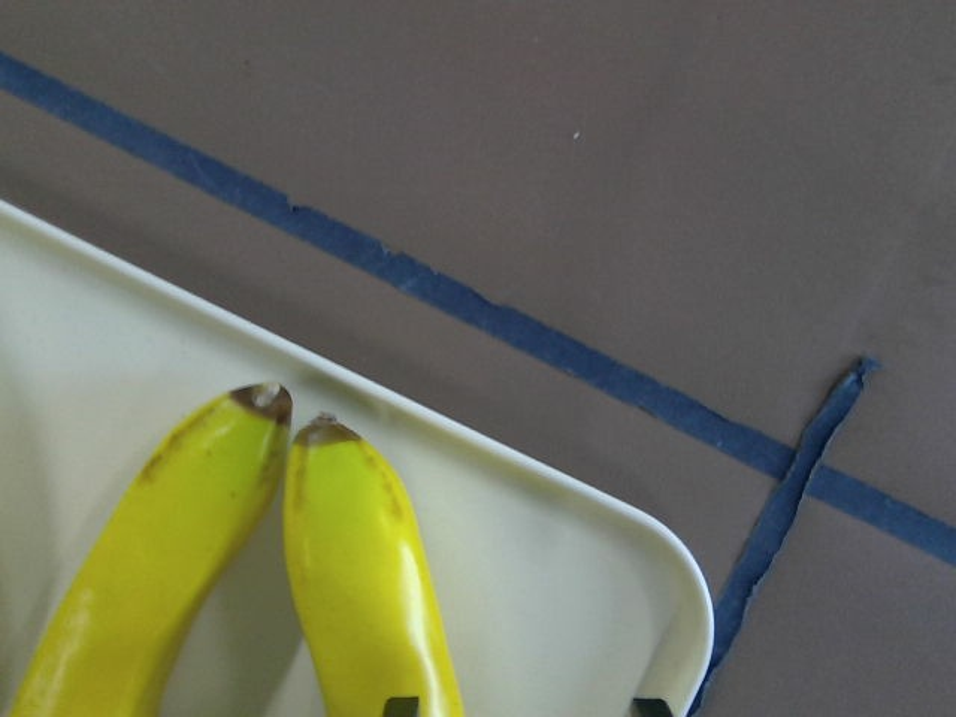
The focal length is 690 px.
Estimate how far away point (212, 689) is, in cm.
20.3
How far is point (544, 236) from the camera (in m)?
0.200
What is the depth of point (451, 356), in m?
0.201
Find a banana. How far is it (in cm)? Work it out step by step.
Location: (194, 504)
Endpoints: (104, 529), (211, 586)
Size in the image = √((211 − 104)² + (586 − 529)²) = 121 px
Actual size ≈ 3.0 cm
Depth = focal length × actual size / size in the image = 690 × 3.0 / 121 = 17.1 cm
